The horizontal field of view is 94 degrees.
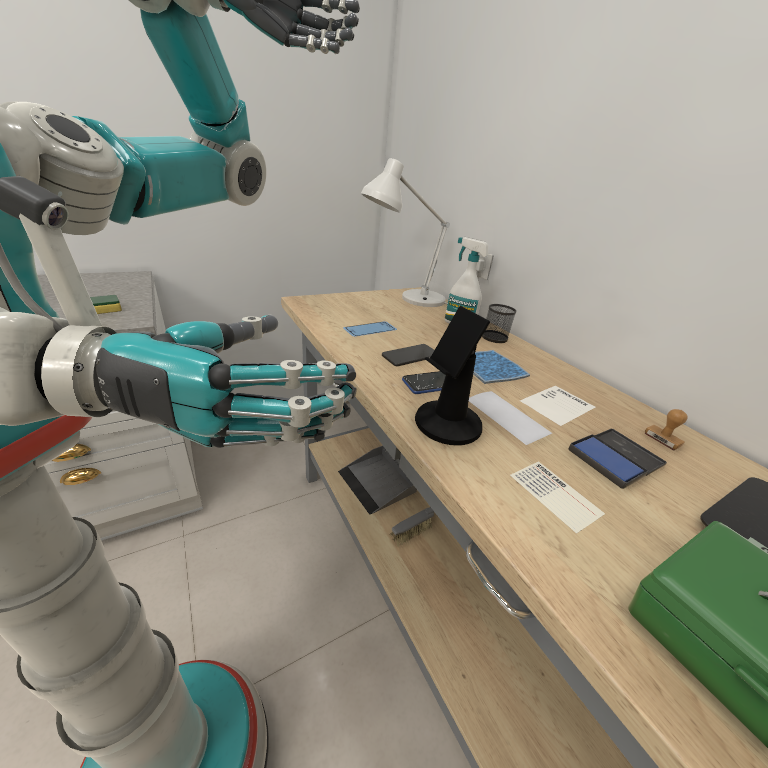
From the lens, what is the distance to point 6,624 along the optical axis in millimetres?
375

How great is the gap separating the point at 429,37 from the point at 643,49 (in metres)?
0.83

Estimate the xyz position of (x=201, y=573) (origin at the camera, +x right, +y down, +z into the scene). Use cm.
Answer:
(-65.8, 68.3, 128.0)

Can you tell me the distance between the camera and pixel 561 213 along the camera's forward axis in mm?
964

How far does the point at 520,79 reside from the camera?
996 mm

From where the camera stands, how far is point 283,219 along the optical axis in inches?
61.31

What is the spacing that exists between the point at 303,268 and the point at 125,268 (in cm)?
70.6

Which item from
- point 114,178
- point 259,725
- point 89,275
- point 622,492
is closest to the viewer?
point 114,178

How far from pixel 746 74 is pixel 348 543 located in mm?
1640

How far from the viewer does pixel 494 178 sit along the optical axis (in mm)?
1132

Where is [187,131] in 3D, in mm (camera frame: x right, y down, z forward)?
(-699, -898, 1263)

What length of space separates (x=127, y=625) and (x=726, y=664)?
0.72 m

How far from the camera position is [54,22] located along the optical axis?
101.2 centimetres

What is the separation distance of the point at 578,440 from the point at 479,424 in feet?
0.62

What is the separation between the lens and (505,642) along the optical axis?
96.0cm

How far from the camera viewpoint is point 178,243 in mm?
1415

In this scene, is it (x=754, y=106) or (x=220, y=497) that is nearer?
(x=754, y=106)

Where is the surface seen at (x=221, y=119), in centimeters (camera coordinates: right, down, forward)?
(-19.7, -32.1, 43.0)

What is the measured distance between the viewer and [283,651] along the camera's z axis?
1.10m

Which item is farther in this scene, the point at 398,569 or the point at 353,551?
the point at 353,551

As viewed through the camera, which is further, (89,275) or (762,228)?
(89,275)

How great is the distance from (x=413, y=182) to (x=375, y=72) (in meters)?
0.46

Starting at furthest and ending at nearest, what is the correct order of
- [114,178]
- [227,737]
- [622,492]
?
1. [227,737]
2. [622,492]
3. [114,178]
